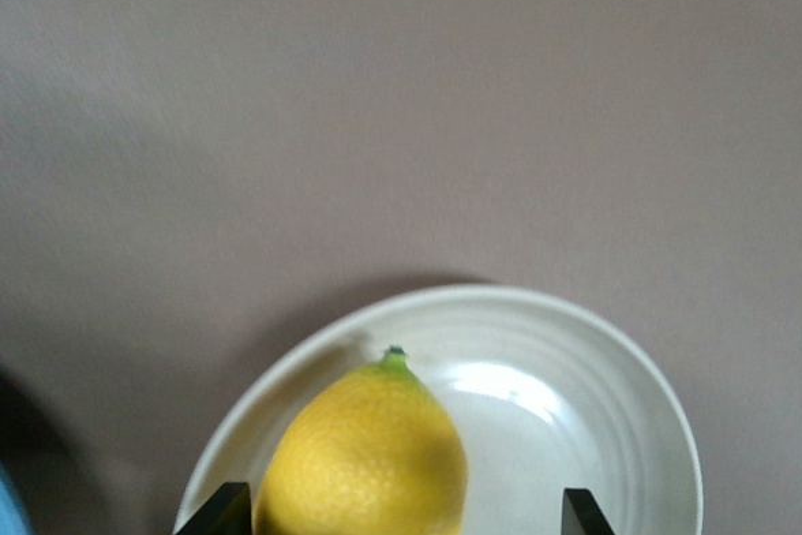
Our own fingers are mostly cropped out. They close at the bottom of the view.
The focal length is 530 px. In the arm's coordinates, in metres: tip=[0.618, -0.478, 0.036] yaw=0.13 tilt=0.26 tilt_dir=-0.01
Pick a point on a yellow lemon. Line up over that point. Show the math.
Yellow lemon: at (362, 497)
Going straight down, the gripper lands at: (407, 512)
Gap right in the picture ≈ -0.017 m
Gap up in the picture ≈ 0.019 m
Picture right, in the arm's axes = (cos(yaw), sin(yaw)) = (cos(0.13), sin(0.13)) = (0.992, 0.130)
Picture up, in the arm's axes = (-sin(yaw), cos(yaw)) = (-0.130, 0.992)
Move = gap right · picture right + gap up · picture up = -0.017 · (0.992, 0.130) + 0.019 · (-0.130, 0.992) = (-0.019, 0.017) m
Goal = tip + move = (0.618, -0.478) + (-0.019, 0.017) = (0.599, -0.461) m
Length of the move = √((-0.019)² + 0.017²) = 0.025 m
Lined up to begin with (within 0.02 m)? 0.025 ≥ 0.02, so no
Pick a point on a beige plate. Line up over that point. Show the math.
Beige plate: at (573, 404)
Going straight down, the gripper lands at: (407, 512)
Gap right in the picture ≈ 0.069 m
Gap up in the picture ≈ 0.022 m
Picture right, in the arm's axes = (cos(yaw), sin(yaw)) = (cos(0.13), sin(0.13)) = (0.992, 0.130)
Picture up, in the arm's axes = (-sin(yaw), cos(yaw)) = (-0.130, 0.992)
Move = gap right · picture right + gap up · picture up = 0.069 · (0.992, 0.130) + 0.022 · (-0.130, 0.992) = (0.066, 0.031) m
Goal = tip + move = (0.618, -0.478) + (0.066, 0.031) = (0.684, -0.447) m
Length of the move = √(0.066² + 0.031²) = 0.073 m
Lined up to begin with (within 0.02 m)? 0.073 ≥ 0.02, so no
